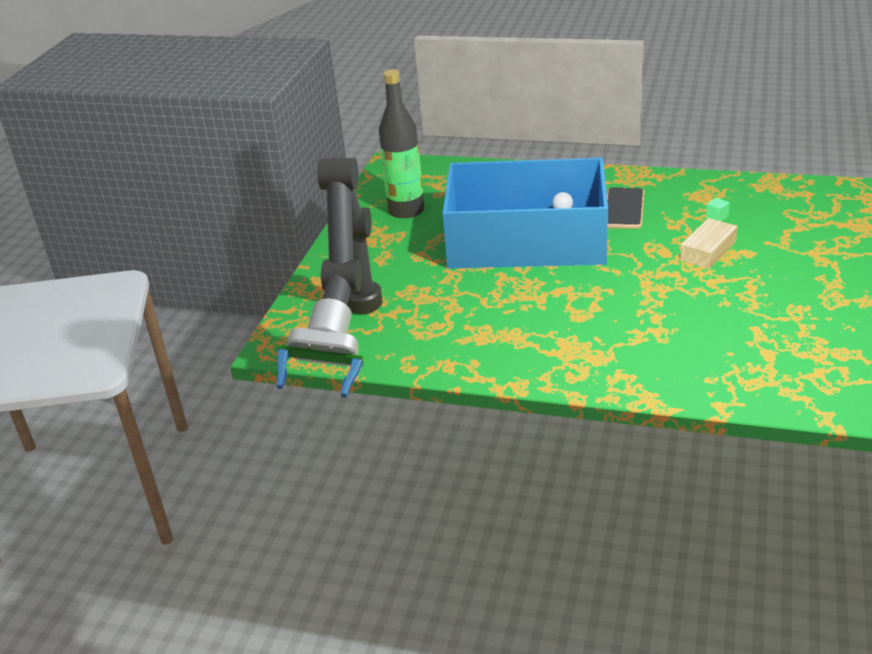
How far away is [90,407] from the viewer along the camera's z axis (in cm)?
279.1

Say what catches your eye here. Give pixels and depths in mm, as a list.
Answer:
- bottle [400,153]: 2121 mm
- block [708,243]: 1974 mm

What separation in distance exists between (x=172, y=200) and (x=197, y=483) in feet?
2.679

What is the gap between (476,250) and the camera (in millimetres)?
2011

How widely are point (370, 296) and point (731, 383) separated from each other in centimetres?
64.3

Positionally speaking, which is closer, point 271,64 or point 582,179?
point 582,179

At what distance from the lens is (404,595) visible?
2202 millimetres

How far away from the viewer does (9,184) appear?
3.890 meters

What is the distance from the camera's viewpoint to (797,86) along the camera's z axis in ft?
13.227

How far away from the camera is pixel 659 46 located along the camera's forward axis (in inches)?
175.30

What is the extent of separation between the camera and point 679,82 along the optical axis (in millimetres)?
4147

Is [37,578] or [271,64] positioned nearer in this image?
[37,578]

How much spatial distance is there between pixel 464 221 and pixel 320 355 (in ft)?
1.536

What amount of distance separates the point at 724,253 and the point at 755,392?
0.408 m

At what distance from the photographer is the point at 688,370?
68.25 inches

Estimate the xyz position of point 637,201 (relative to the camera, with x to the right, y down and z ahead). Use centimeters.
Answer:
(40.8, -25.4, 217.2)

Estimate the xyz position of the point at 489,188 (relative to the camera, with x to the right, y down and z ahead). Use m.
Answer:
(0.107, -0.277, 2.150)

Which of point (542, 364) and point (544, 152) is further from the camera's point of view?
point (544, 152)
